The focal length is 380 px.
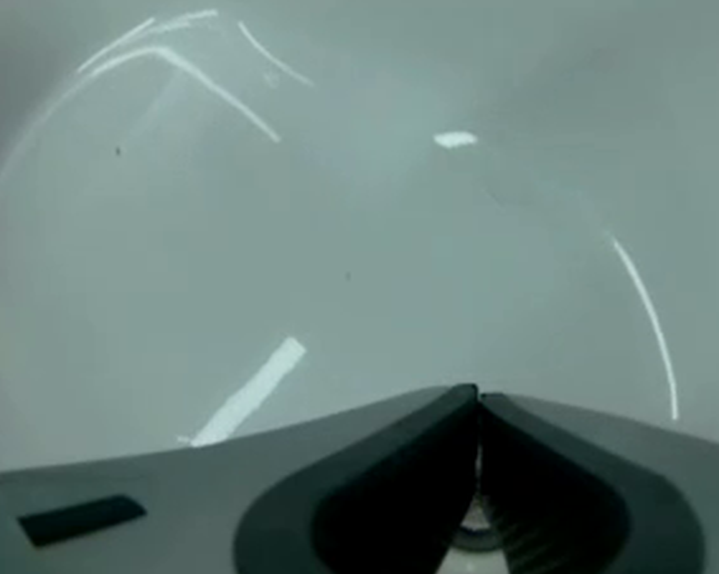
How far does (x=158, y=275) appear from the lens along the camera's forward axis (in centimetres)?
32.4

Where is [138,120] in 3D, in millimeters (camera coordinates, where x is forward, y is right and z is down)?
(333, -214, -143)

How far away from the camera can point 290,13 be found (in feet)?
0.784

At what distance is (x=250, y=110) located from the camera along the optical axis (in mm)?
271

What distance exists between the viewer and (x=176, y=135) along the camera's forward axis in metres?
0.311

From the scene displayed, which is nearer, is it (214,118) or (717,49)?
(717,49)

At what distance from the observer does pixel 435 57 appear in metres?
0.200

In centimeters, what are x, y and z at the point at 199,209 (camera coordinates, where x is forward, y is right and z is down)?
(30.1, -12.7, -5.6)

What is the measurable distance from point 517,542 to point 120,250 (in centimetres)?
37.4

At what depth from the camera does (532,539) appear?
0.279 ft

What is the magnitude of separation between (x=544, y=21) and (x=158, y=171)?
321 millimetres

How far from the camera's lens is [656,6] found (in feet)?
0.340

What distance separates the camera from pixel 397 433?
8.9 centimetres

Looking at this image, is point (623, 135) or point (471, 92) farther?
point (471, 92)

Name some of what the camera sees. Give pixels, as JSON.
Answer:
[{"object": "drain stopper", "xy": [476, 521]}]

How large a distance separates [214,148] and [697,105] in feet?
1.056

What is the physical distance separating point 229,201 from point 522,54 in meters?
0.225

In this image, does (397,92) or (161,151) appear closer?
(397,92)
